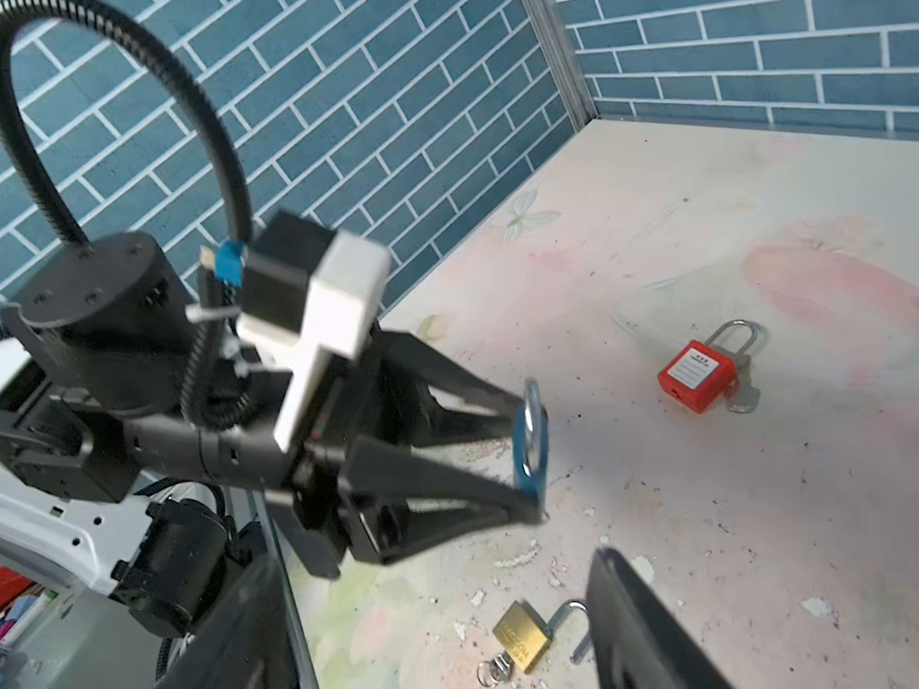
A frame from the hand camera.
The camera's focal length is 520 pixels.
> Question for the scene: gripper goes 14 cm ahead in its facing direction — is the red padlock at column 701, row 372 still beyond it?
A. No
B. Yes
B. Yes
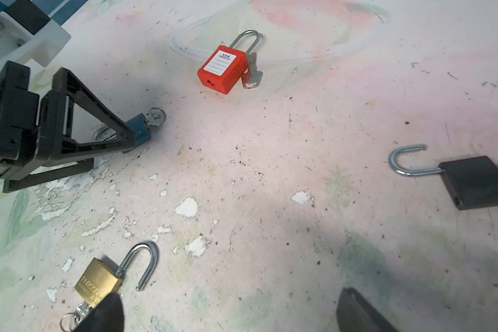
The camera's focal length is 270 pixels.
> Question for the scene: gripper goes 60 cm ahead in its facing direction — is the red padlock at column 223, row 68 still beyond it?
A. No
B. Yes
A. No
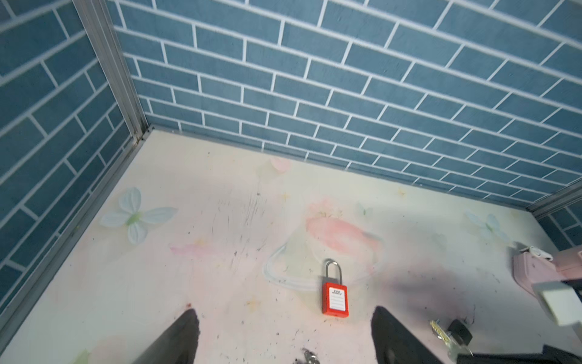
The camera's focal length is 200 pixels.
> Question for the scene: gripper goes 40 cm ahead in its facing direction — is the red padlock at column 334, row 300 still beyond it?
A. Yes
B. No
B. No
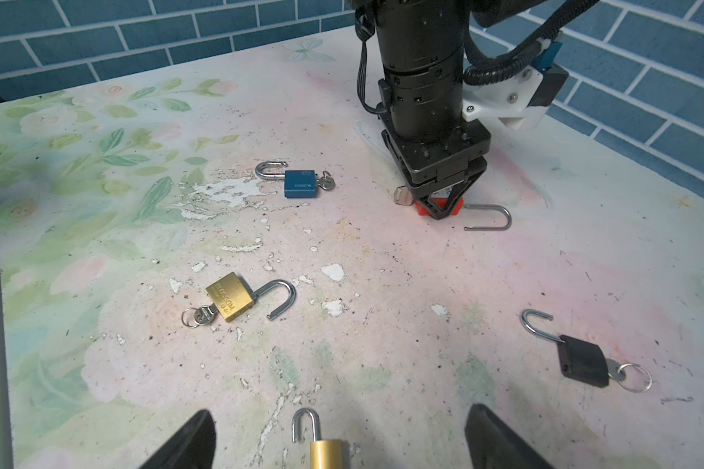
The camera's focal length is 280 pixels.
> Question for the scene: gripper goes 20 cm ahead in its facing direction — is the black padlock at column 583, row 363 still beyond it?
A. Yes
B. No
B. No
